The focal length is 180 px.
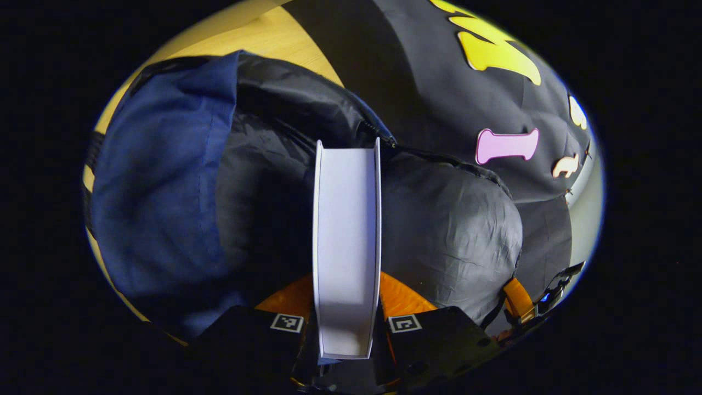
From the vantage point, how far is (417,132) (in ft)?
1.528

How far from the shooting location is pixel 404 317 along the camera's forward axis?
0.204 ft

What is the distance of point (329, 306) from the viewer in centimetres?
8.7

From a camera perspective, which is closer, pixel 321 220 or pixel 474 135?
pixel 321 220

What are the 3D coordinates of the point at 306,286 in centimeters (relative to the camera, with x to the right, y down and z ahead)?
(-3.0, 6.8, 10.4)

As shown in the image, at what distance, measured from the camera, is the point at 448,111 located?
34.7cm

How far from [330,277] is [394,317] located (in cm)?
4.4

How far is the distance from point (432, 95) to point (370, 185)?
1.317 feet

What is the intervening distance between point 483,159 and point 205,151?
677 millimetres

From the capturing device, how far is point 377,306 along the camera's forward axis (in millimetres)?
85

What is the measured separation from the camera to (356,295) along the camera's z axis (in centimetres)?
8.8

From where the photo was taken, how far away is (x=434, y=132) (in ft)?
1.445

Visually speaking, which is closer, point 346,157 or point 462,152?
point 346,157

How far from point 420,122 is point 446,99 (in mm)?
117

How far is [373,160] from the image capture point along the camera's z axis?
0.343ft

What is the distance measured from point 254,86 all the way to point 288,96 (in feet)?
0.101

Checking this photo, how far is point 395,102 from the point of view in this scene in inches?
14.92

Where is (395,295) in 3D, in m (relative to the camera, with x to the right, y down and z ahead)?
(0.029, 0.070, 0.093)

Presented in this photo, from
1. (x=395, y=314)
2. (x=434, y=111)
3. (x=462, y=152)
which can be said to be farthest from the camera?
(x=462, y=152)

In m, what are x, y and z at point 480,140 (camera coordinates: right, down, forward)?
(0.401, -0.207, 0.394)

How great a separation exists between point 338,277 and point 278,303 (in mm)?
41

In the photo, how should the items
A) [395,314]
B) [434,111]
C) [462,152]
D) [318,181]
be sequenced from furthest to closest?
[462,152] → [434,111] → [318,181] → [395,314]

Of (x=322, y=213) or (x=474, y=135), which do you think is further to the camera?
(x=474, y=135)
